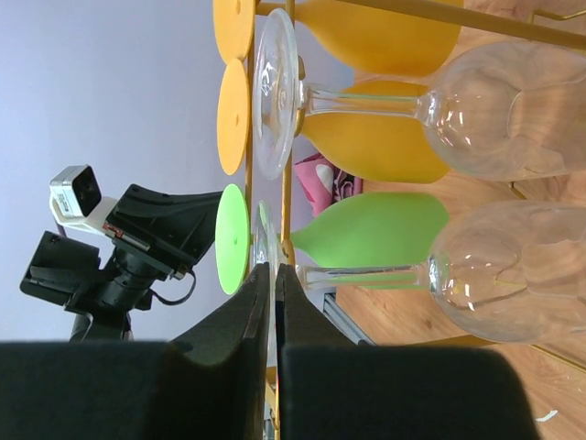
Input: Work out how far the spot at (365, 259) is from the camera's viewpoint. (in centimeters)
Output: approx. 30.3 centimeters
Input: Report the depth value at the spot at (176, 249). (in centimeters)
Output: approx. 42.3 centimeters
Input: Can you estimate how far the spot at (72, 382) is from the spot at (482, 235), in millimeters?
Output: approx. 212 millimeters
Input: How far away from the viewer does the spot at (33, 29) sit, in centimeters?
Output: approx. 70.6 centimeters
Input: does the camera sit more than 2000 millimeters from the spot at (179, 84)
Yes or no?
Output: no
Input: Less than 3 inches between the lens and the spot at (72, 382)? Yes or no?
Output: yes
